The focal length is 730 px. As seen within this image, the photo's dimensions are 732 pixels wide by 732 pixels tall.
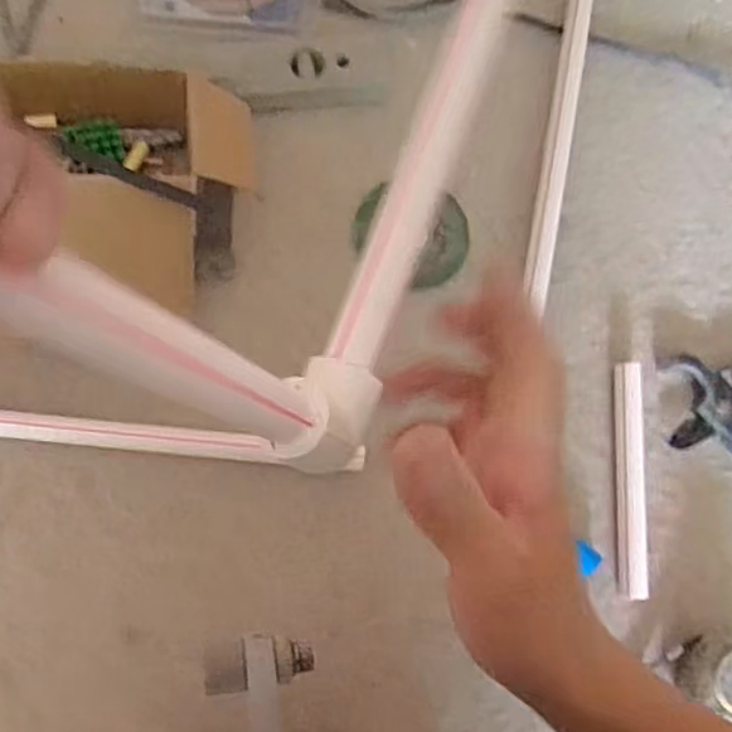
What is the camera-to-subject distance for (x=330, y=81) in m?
0.616

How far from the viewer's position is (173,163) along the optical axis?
1.901 ft

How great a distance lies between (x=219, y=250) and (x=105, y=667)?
1.087 ft

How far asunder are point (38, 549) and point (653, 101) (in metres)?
0.620

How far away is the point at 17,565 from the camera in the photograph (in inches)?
20.10

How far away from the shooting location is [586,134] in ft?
2.145

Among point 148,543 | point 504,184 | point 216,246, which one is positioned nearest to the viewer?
point 148,543

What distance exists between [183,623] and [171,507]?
0.087 metres

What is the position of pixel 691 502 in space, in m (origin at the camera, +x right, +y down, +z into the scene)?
(0.257, 0.111, 0.611)

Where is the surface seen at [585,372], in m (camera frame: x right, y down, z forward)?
(0.175, 0.008, 0.622)

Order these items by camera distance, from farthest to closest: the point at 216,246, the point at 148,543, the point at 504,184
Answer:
1. the point at 504,184
2. the point at 216,246
3. the point at 148,543

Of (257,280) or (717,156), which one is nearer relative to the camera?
(257,280)

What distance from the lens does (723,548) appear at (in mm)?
610

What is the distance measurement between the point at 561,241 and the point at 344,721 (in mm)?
421

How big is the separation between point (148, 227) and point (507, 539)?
1.154ft

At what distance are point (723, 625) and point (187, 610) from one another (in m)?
0.419

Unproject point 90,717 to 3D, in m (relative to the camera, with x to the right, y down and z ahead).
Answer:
(-0.201, 0.256, 0.493)

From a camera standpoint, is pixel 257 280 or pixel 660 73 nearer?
pixel 257 280

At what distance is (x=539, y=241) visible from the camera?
0.619m

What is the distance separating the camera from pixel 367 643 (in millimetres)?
542

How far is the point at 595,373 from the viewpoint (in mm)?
622

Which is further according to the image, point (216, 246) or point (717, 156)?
point (717, 156)

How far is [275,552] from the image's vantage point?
543 millimetres
